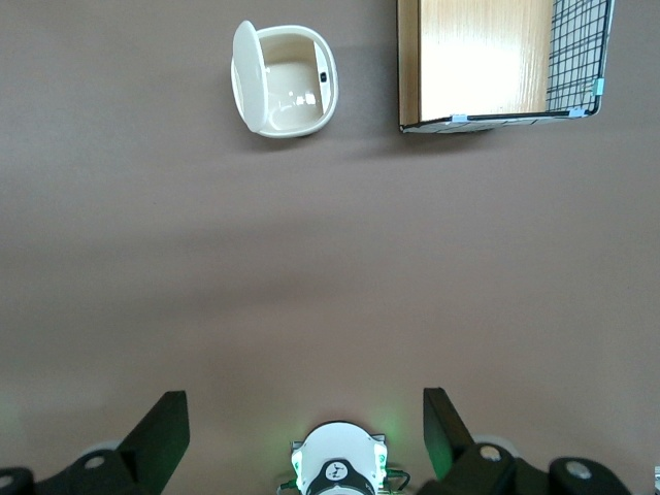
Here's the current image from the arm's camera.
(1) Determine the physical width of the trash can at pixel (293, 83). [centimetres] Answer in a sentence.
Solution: The span of the trash can at pixel (293, 83) from edge to edge is 13.8 cm.
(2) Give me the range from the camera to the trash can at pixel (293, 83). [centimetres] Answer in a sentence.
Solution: Seen from the camera, the trash can at pixel (293, 83) lies at a depth of 60.4 cm.
